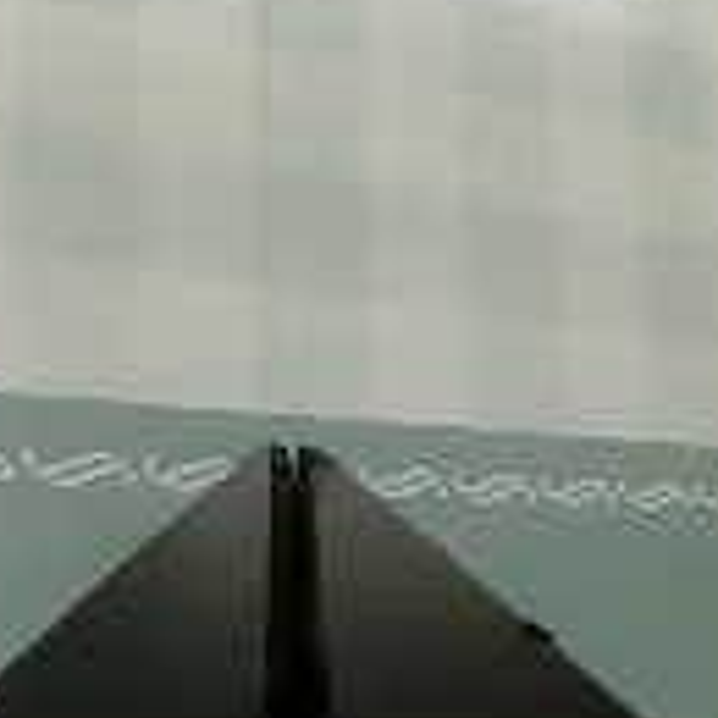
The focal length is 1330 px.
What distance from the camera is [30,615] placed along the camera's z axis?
345 millimetres

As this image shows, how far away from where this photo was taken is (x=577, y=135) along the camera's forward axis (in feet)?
1.606

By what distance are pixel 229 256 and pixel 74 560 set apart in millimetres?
103

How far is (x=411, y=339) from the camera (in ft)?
1.410

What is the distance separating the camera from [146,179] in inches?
15.40

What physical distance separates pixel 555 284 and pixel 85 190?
17.4 cm

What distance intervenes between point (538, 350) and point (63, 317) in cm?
17.0

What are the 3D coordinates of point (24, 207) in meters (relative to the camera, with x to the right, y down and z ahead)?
(-0.094, -0.043, 0.368)

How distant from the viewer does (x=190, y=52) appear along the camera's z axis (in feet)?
1.342

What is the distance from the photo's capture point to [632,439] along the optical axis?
471 millimetres

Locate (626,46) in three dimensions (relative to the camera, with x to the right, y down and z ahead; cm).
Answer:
(10.4, -12.1, 51.4)

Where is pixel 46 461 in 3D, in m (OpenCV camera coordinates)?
(-0.084, 0.028, 0.356)

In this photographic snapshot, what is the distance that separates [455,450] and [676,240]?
139mm

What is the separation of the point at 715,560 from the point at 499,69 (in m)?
0.192

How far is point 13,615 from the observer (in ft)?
1.125

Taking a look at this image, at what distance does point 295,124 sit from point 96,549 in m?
0.152

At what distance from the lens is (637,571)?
1.506ft

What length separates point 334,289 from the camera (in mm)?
418
